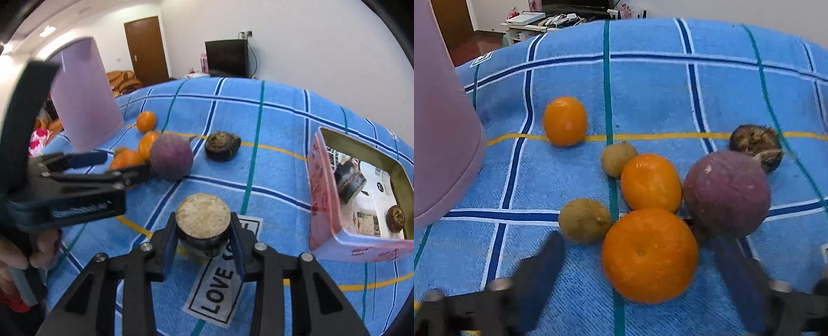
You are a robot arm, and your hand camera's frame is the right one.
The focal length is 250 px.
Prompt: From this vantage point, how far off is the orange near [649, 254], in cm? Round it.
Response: That's 10 centimetres.

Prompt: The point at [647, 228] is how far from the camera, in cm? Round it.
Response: Estimated at 11 centimetres.

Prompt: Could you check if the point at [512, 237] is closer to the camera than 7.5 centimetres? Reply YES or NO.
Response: NO.

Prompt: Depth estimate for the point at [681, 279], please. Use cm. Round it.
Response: Approximately 10 centimetres.

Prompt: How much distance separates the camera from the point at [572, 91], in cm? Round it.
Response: Estimated at 21 centimetres.

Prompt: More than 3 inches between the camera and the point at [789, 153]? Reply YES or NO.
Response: YES.

